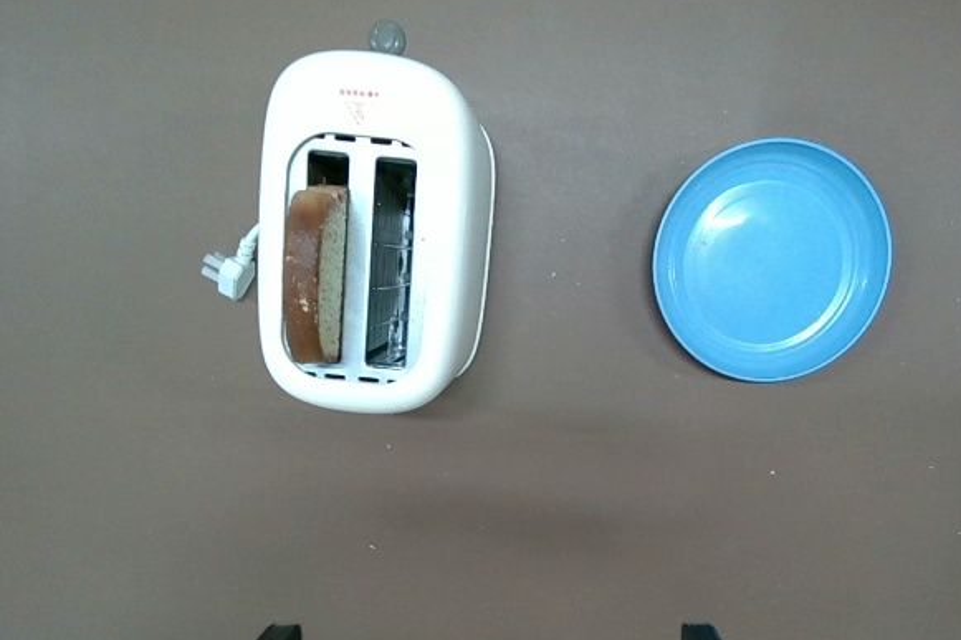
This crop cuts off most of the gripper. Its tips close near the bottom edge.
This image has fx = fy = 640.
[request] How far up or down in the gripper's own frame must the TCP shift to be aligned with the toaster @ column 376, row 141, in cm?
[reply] Up 19.6 cm
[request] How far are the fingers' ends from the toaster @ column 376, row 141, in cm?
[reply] Around 32.2 cm
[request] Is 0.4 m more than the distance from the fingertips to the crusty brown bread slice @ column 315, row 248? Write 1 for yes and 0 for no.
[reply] 1
